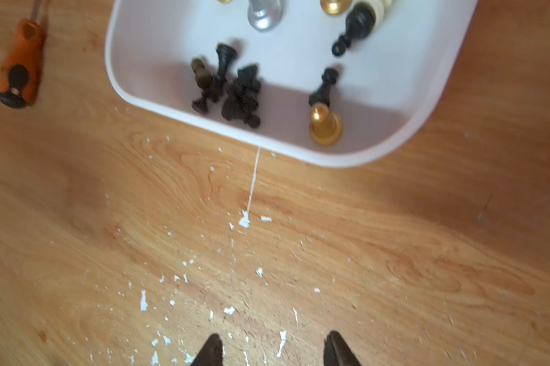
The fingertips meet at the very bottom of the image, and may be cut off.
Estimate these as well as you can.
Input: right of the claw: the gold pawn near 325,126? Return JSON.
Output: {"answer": true}
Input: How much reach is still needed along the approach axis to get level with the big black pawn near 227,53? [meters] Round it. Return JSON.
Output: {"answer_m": 0.19}
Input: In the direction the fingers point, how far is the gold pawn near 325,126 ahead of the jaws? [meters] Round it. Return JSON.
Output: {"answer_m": 0.12}
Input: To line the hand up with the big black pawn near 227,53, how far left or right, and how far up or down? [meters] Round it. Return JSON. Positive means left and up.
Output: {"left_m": 0.04, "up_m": 0.10}
